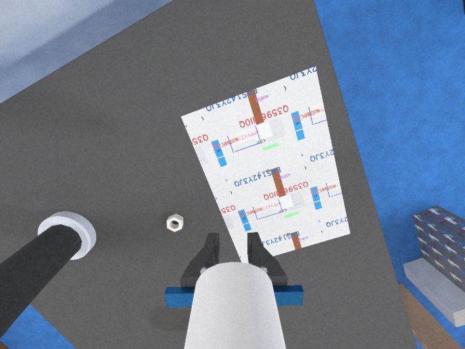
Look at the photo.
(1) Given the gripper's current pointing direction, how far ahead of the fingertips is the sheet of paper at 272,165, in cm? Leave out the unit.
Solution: 18.9
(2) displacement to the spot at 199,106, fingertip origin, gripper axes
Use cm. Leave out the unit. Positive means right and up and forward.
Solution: -5.0, +10.1, +19.1
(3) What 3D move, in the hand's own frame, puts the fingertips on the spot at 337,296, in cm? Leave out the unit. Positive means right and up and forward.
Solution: +21.8, -27.7, +18.4
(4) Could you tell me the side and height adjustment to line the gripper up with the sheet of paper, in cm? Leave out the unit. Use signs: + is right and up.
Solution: +6.6, +0.9
